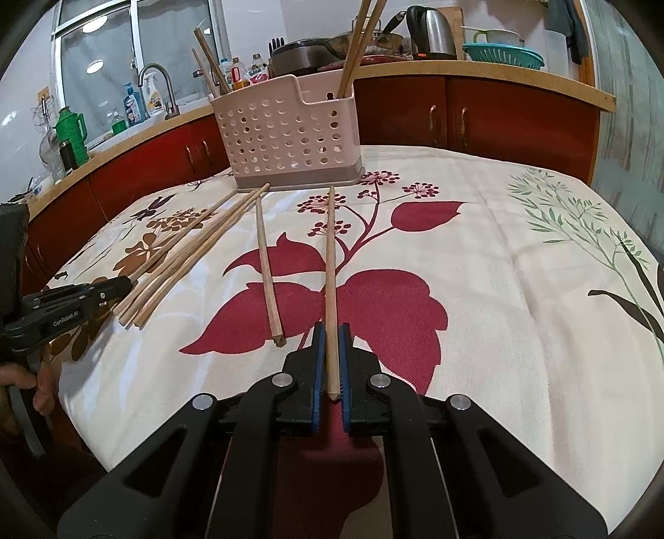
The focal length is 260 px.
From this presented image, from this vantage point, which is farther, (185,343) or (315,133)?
(315,133)

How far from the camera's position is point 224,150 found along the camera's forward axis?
0.83 metres

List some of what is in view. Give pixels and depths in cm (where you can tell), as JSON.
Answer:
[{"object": "floral tablecloth", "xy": [518, 290], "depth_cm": 13.3}, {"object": "kettle", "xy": [431, 30]}, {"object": "red-fronted kitchen counter", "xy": [498, 111], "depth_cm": 40.2}, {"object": "teal colander", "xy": [504, 56]}, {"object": "single loose chopstick", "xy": [265, 265], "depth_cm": 18.4}]

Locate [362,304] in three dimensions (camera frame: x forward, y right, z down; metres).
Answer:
(0.148, 0.018, 0.022)

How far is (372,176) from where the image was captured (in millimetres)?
314

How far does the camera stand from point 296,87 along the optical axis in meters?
0.23

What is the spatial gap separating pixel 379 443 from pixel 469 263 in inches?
5.15

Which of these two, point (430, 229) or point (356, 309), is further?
point (430, 229)

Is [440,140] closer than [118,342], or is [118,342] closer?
[118,342]

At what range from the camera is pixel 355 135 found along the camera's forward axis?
0.28 meters

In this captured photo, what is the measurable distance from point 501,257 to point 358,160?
0.21 meters

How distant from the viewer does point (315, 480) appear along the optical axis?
0.251ft

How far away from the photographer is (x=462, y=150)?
0.53 meters

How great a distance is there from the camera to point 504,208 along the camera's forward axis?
21.3 cm

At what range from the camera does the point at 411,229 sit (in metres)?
0.20

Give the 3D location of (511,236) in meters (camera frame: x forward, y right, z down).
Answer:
(0.177, 0.150, -0.026)

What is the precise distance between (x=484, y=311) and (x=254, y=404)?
12.7 centimetres

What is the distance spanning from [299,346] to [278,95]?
26.2cm
